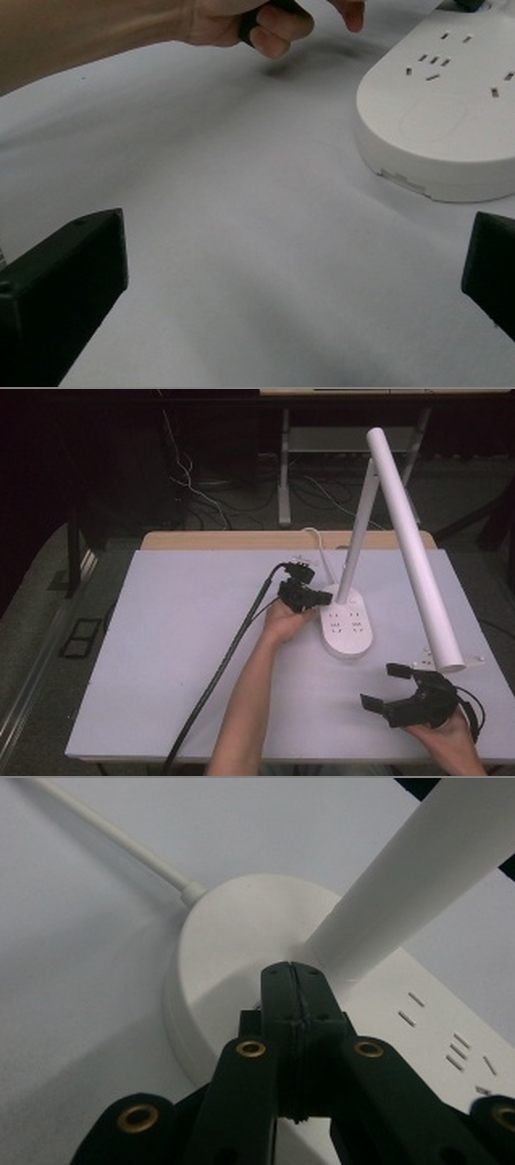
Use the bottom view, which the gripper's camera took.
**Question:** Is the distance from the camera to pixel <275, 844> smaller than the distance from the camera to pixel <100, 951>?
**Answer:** nope

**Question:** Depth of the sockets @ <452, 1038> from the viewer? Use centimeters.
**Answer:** 13.8 cm

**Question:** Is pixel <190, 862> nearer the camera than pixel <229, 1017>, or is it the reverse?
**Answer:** pixel <229, 1017>

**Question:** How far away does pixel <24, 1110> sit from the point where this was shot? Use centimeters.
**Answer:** 10.0 cm

